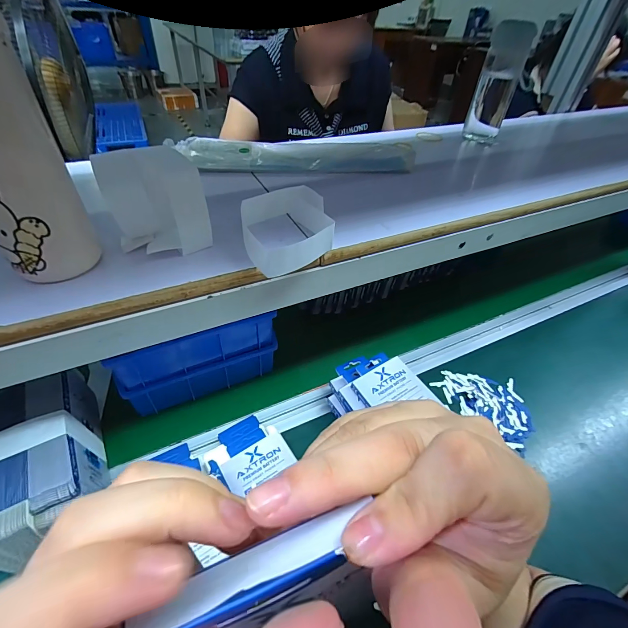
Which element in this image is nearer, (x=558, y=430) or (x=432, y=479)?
(x=432, y=479)

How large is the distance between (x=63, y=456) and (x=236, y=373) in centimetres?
20.1

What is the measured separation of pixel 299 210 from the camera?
14.51 inches

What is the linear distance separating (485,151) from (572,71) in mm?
408

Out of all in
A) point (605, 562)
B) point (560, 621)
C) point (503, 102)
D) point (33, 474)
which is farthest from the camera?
point (503, 102)

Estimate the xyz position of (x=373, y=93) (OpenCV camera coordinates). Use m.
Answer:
(0.150, -0.560, 0.866)

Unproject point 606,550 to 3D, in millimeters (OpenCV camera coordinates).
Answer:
(326, 264, 380)

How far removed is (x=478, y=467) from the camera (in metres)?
0.09

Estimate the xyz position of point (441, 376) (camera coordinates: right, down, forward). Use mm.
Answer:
(193, 94, 517)

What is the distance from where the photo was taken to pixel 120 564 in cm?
7.3

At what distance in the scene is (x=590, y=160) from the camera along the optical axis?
0.84 metres

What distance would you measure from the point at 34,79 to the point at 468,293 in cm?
101.2

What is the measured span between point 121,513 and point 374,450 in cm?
7.0

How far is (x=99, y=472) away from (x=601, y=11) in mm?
1179

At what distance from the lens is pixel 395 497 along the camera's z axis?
97 millimetres

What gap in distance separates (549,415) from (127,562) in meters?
0.55

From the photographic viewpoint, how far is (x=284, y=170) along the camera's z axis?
0.46m

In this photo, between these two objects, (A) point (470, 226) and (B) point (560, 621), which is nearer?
(B) point (560, 621)

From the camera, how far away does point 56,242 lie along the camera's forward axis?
255 mm

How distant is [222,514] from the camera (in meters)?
0.09

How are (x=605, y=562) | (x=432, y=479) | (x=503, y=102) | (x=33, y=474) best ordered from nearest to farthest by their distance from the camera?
1. (x=432, y=479)
2. (x=33, y=474)
3. (x=605, y=562)
4. (x=503, y=102)

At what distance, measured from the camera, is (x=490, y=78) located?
525mm

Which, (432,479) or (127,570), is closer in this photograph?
(127,570)
